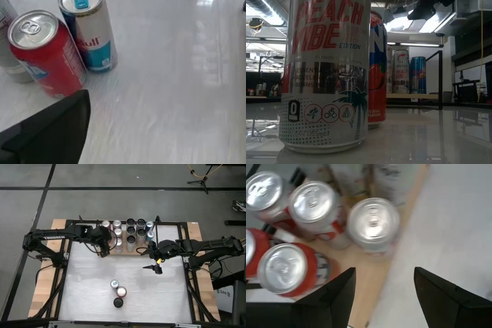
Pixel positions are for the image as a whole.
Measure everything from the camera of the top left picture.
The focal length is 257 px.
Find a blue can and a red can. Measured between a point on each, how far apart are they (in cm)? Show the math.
Blue can: at (88, 25), depth ~ 28.9 cm
Red can: at (46, 54), depth ~ 26.6 cm
Offset in the image plane ~ 5.1 cm
Depth offset = 28.9 - 26.6 = 2.3 cm
Distance = sqrt(offset in the image plane**2 + depth offset**2) = sqrt(5.1**2 + 2.3**2) = 5.6 cm
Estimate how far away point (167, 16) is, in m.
0.446
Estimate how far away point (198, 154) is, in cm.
32.3
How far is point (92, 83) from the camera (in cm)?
37.6
